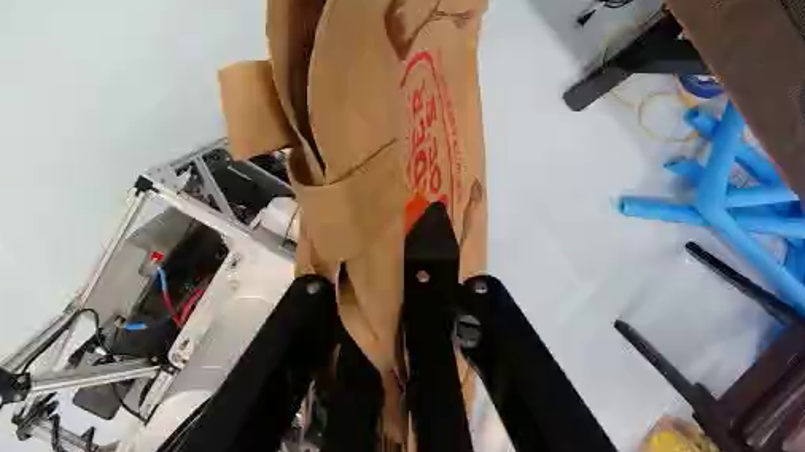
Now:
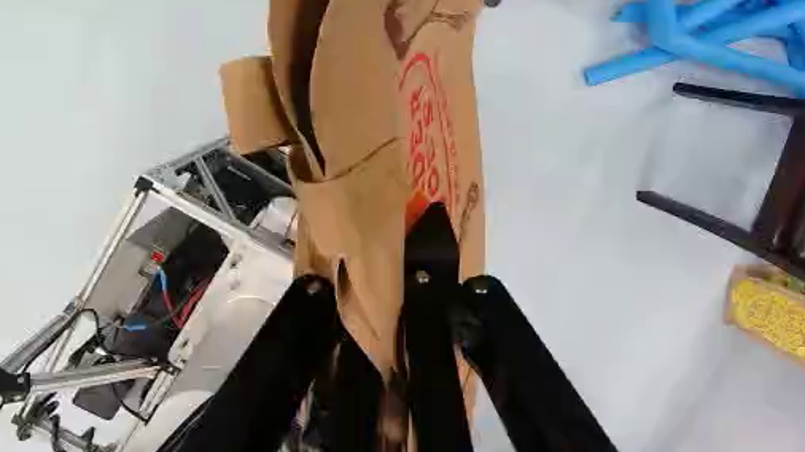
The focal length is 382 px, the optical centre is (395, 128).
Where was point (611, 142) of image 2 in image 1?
[615, 268]
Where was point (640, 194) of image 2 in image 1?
[618, 323]
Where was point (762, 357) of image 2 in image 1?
out of view
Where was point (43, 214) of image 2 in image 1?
[74, 109]
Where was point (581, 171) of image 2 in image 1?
[579, 282]
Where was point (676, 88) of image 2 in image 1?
[689, 246]
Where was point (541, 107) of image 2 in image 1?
[572, 213]
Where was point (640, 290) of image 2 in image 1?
hidden
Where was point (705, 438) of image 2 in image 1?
out of view
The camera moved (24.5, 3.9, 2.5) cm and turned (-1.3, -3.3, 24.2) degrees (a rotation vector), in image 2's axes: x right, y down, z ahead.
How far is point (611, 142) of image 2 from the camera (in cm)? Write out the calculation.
Match in image 1: (615, 268)
Lens distortion: small
With the camera's turn undone = (615, 268) rotated by (1.3, 3.3, -24.2) degrees = (682, 154)
Shift in x = 682 − 611 = 71 px
Pixels from centre = 682 − 395 = 287 px
Depth = (focal length × move right − pixels from centre × move ahead) ÷ shift = (382 × 24.5 − 287 × 2.5) ÷ 71 = (9359 − 717.5) ÷ 71 = 8641.5 ÷ 71 = 121.7 cm
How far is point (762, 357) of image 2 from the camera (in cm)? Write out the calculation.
Match in image 1: out of view, so can't triangulate
Estimated depth ≈ 136.6 cm
